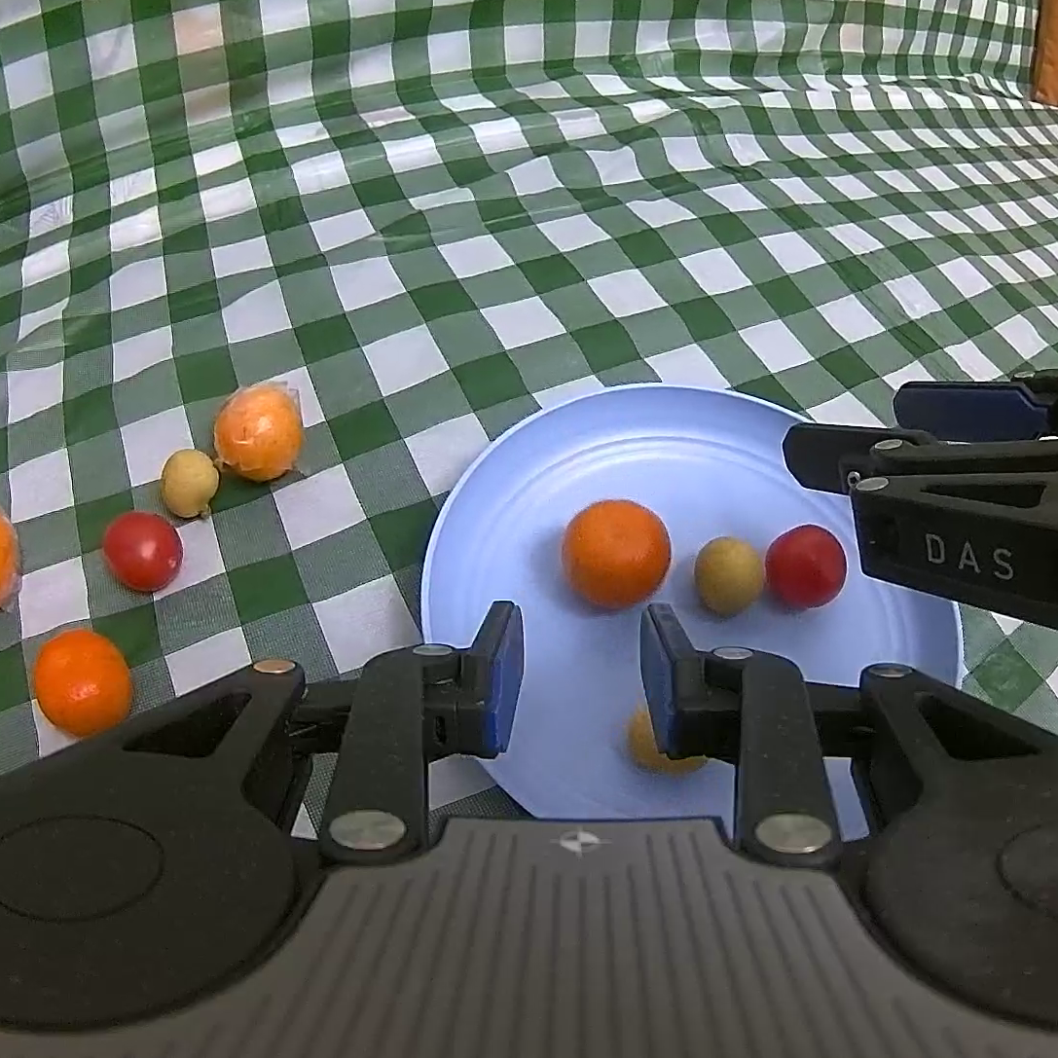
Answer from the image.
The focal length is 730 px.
is the checked cloth near column 605, row 136 down or up from the yellowish fruit near column 729, row 574 in the frame
Up.

Toward the tomato near column 805, row 566: must the pale blue plate near column 508, row 496 shift left or right in the frame?
Right.

would the tomato near column 805, row 566 travel farther from the camera or closer to it on its way to the checked cloth near column 605, row 136?
Farther.

Relative to the pale blue plate near column 508, row 496, which way is the yellowish fruit near column 729, row 574 in the photo: right or left?
Right.

